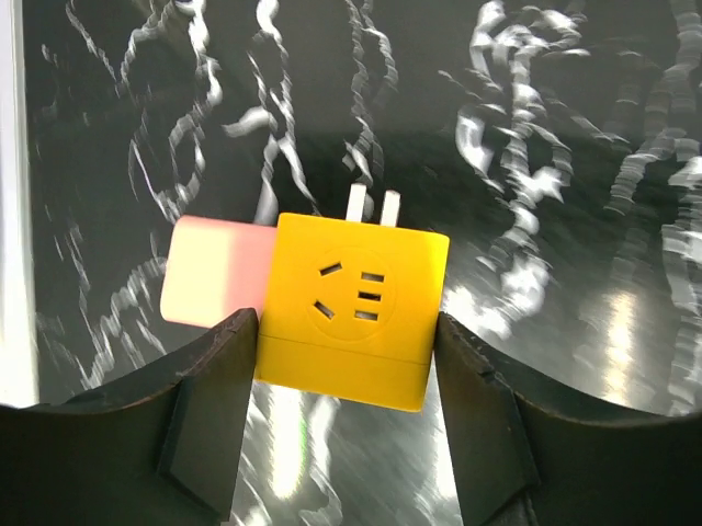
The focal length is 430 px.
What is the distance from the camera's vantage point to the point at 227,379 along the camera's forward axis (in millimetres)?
109

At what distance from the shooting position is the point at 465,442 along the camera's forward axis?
107mm

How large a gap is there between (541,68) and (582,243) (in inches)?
3.48

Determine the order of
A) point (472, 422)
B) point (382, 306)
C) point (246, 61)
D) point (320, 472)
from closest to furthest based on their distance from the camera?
1. point (472, 422)
2. point (382, 306)
3. point (246, 61)
4. point (320, 472)

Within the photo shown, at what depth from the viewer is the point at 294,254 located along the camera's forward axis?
14.4 cm

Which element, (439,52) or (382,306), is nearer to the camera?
(382,306)

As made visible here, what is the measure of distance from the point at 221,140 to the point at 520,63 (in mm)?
150

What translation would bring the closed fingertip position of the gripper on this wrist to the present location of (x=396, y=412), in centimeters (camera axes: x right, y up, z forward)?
(2.5, -5.7, 7.3)

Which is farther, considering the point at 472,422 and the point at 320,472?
the point at 320,472

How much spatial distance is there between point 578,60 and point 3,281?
11.99 inches

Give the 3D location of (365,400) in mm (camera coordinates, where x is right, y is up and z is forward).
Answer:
(4, -44, 140)

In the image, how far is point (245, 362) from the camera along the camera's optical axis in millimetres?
127

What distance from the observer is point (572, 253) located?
0.21 metres

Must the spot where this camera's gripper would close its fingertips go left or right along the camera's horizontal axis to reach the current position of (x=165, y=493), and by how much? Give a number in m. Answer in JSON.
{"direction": "left", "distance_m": 0.031}

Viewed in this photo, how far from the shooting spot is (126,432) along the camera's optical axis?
61 millimetres

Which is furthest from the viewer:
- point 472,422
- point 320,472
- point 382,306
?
point 320,472

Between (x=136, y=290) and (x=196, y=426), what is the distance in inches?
5.89

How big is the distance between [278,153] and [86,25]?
0.11m

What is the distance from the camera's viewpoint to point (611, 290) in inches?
8.53

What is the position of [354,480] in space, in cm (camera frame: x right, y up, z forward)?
(0.1, -11.4, 22.7)

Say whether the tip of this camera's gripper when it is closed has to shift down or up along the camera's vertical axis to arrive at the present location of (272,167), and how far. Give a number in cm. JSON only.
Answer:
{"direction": "up", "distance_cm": 6.8}

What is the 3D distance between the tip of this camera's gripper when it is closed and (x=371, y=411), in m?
0.09

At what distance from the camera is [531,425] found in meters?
0.07

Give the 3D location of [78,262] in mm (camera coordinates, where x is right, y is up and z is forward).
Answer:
(-138, 2, 213)

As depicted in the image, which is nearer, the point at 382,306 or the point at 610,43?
the point at 382,306

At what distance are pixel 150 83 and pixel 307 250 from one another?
0.13 meters

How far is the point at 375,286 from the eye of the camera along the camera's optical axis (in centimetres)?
14.0
